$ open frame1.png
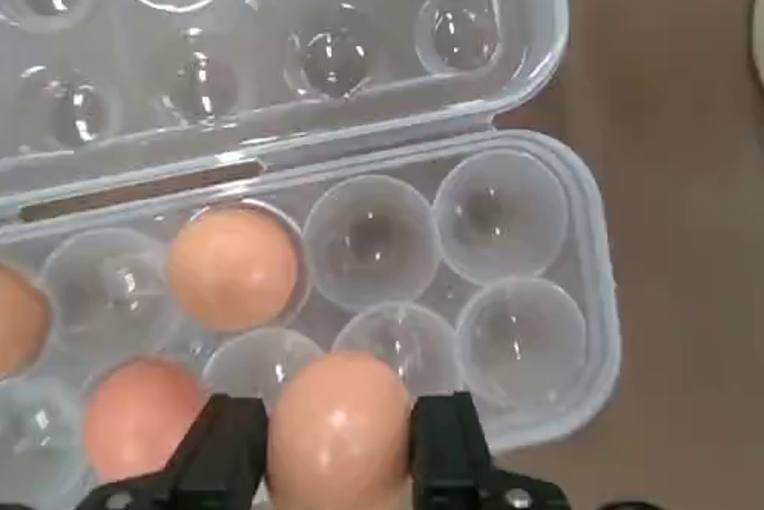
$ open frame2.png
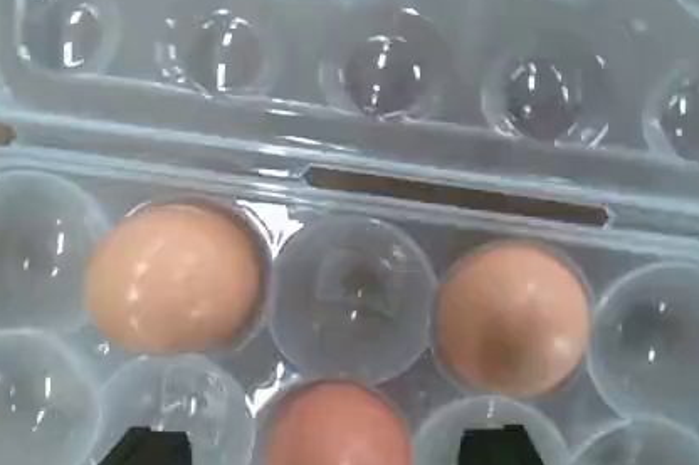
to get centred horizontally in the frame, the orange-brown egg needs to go right.
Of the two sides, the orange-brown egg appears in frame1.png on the left.
